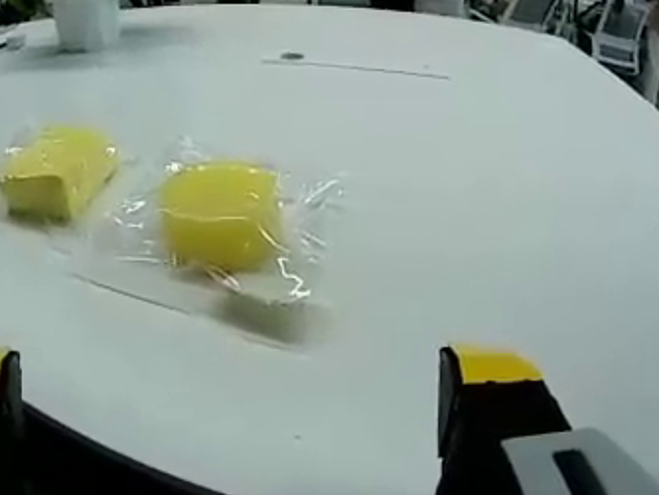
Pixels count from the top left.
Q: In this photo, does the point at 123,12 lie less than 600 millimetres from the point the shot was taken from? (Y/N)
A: N
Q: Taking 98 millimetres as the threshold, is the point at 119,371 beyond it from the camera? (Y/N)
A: Y
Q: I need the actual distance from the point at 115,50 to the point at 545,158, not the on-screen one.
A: 762 millimetres
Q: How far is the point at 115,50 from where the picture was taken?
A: 666 millimetres
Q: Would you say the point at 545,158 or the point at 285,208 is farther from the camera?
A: the point at 545,158
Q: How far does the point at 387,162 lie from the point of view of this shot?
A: 366 millimetres
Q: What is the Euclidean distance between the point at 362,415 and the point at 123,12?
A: 1356 millimetres
